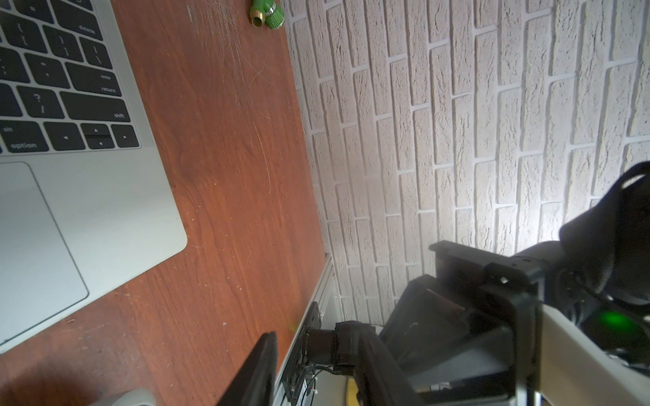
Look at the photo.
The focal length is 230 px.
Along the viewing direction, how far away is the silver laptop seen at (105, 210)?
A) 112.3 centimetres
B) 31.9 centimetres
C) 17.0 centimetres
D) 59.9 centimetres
C
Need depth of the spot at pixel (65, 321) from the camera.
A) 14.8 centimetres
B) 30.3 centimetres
A
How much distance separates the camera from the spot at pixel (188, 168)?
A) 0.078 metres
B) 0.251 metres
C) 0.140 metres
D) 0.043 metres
B
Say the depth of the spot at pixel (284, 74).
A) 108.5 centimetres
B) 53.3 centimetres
B
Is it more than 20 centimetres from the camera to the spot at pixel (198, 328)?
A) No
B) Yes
B
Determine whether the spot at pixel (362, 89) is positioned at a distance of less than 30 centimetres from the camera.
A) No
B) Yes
A
